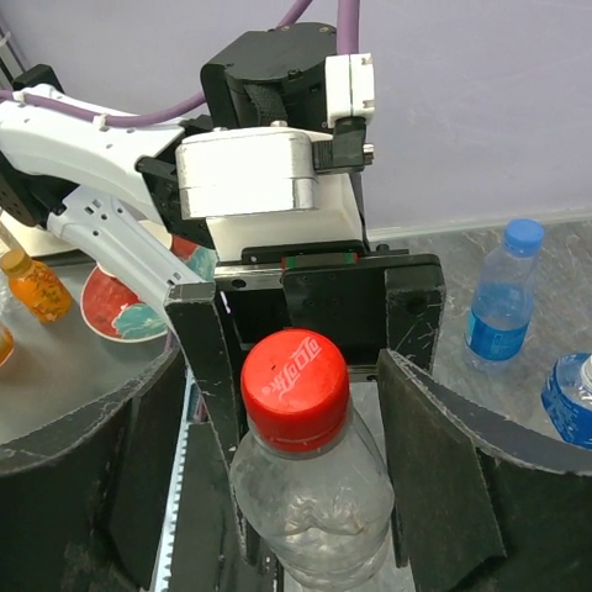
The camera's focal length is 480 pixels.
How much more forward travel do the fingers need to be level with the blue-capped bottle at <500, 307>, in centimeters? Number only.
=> 22.7
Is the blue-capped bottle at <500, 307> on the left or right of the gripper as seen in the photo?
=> right
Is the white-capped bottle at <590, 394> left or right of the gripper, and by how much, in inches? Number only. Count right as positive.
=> +9.3
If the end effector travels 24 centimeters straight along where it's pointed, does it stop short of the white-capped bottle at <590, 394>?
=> no
